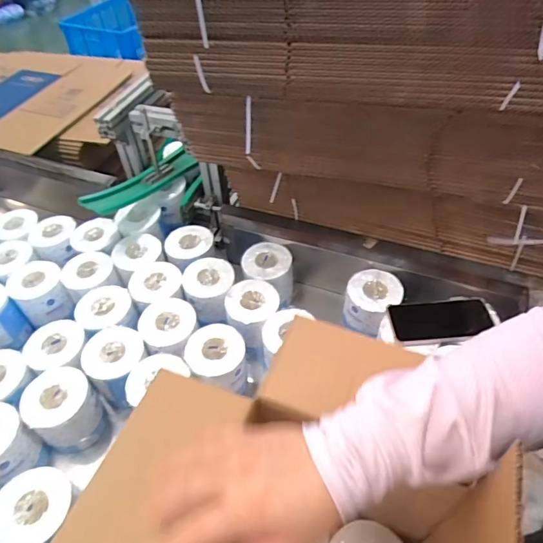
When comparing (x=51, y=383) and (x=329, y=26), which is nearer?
(x=329, y=26)

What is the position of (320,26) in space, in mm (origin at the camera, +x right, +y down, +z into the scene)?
(57, -281, 499)

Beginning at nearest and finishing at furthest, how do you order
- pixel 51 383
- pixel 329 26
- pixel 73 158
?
pixel 329 26
pixel 51 383
pixel 73 158

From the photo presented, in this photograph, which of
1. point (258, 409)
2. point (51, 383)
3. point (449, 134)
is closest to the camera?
point (258, 409)

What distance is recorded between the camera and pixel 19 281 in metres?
0.817

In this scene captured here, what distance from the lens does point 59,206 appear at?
102.6 cm

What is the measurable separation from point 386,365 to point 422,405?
10.9 cm

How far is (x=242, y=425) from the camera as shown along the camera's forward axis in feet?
1.120

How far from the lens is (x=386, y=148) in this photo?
0.627m

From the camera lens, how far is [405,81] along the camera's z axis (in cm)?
52.7

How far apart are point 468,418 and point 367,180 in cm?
45.4

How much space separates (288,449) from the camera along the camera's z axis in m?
0.318

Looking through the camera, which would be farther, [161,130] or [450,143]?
[161,130]

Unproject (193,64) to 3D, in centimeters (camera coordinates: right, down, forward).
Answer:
(-10.1, -26.6, 55.9)

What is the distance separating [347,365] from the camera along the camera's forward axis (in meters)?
0.415

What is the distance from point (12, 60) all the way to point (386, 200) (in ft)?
4.689

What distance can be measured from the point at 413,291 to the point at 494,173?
281 millimetres

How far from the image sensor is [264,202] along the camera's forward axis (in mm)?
838

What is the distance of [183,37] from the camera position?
0.537 meters

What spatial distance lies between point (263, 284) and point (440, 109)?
40.0cm

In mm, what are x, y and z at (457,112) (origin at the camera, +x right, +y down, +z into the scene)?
(233, -199, 544)

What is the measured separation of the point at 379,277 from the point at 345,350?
0.382 metres

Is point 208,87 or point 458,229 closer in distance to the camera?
point 208,87
